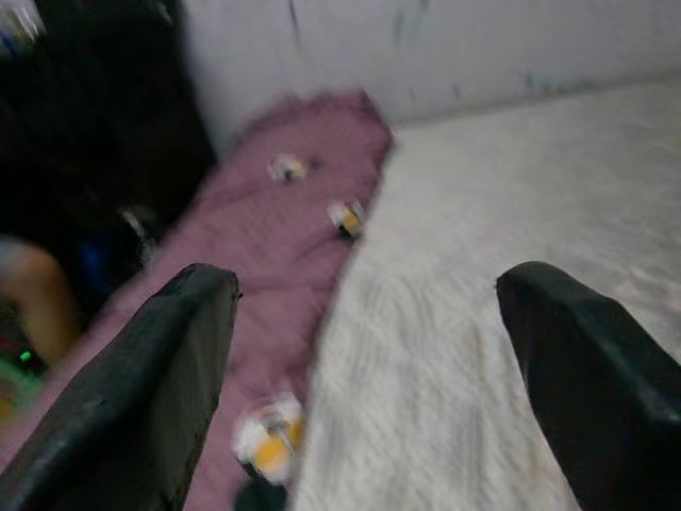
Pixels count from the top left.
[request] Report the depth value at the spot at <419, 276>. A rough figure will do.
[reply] Approximately 67 cm.
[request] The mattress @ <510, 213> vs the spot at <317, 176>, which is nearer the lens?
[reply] The mattress @ <510, 213>, by the look of it.
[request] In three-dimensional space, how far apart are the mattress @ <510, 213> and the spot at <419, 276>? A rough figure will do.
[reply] I get 21 cm.
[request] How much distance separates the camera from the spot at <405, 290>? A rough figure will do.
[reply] 65 cm or so.
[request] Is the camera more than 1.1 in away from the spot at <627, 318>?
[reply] Yes.
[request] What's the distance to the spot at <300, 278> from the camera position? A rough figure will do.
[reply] Roughly 71 cm from the viewpoint.
